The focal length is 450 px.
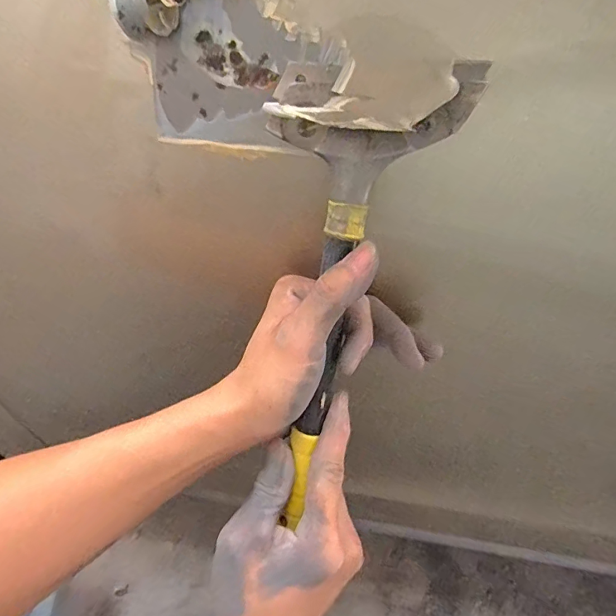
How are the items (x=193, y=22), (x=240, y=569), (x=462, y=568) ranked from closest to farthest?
(x=193, y=22) < (x=240, y=569) < (x=462, y=568)

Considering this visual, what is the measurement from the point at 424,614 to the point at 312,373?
2.318ft

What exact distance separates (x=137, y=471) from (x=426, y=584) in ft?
2.299

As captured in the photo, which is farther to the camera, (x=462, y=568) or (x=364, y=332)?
(x=462, y=568)

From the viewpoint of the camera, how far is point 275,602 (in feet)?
0.813

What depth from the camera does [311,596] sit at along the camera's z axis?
0.841ft

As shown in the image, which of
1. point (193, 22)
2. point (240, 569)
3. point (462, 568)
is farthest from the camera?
point (462, 568)

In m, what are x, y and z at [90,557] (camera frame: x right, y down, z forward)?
(-0.127, 0.145, 0.262)

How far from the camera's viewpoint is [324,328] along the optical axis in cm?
23.3

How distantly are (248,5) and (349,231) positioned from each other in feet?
0.396

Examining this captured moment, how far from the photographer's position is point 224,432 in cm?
25.7

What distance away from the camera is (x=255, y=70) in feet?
0.754

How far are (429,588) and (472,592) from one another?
72mm

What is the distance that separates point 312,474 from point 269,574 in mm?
57

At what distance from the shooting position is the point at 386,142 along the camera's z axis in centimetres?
22.3

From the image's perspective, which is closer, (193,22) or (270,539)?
(193,22)

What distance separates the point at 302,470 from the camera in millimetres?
275

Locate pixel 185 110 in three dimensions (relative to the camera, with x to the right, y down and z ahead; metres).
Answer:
(-0.068, -0.109, 0.245)

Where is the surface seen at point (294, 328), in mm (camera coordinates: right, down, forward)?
(-7, 11, 233)

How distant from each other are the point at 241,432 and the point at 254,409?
0.019 m

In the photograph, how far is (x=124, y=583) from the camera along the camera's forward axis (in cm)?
70.6

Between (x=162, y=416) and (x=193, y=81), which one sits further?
(x=162, y=416)

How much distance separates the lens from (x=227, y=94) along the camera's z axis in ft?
0.781
